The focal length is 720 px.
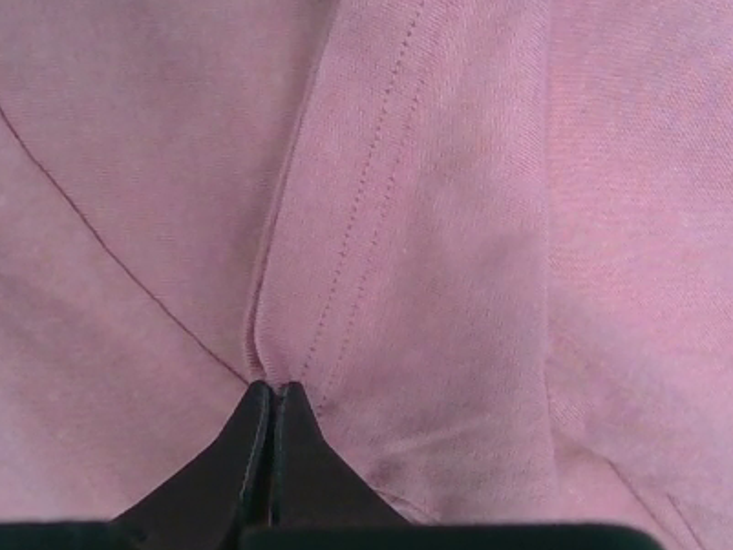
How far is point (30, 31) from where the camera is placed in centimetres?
14.7

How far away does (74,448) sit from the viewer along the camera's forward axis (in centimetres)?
16.1

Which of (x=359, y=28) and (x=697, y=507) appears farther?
(x=697, y=507)

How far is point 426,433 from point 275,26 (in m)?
0.095

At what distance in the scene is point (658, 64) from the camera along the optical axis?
0.519ft

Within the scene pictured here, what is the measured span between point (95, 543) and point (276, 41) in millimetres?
134

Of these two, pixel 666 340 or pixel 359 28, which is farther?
pixel 666 340

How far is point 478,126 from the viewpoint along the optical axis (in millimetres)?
153

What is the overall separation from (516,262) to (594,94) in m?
0.040

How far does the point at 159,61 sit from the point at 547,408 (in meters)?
0.114

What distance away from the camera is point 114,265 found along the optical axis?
0.525 feet

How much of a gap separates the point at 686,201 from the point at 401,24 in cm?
7.5

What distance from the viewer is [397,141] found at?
153mm

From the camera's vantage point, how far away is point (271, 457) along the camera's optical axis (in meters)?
0.105

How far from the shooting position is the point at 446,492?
16.6 centimetres

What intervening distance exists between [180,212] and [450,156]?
0.060 meters

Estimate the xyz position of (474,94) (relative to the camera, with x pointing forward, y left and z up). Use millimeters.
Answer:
(152, -22, 37)

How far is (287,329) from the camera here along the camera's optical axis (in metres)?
0.156

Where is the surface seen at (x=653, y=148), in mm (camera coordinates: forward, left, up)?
(163, -62, 27)

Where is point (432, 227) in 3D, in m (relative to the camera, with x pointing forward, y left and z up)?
(0.158, -0.014, 0.010)
